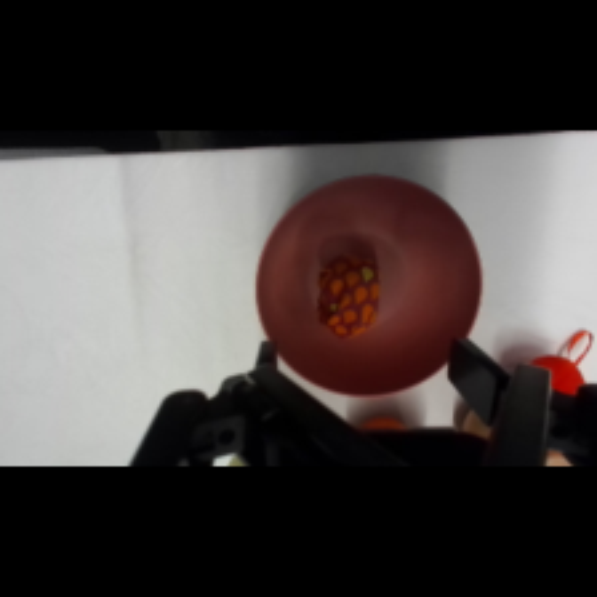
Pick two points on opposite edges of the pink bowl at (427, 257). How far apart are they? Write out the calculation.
Real size ≈ 17.4 cm
Edge pixels: (290, 365), (448, 206)
Size in pixels = sqrt((448 - 290)^2 + (365 - 206)^2) = 224 px
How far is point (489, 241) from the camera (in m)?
0.297
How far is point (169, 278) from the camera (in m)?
0.317
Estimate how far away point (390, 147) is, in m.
0.287
